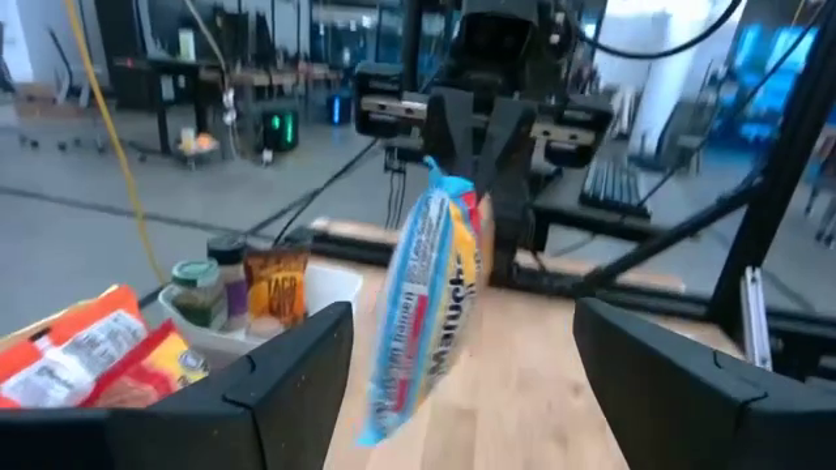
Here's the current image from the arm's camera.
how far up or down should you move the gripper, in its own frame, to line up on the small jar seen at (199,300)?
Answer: You'd move 0.153 m down.
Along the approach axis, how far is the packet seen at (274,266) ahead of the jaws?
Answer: 0.342 m from the fingertips.
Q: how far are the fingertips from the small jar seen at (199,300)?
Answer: 0.407 m, roughly.
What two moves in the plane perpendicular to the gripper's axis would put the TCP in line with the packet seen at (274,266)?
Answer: Move 0.177 m left and 0.137 m down.
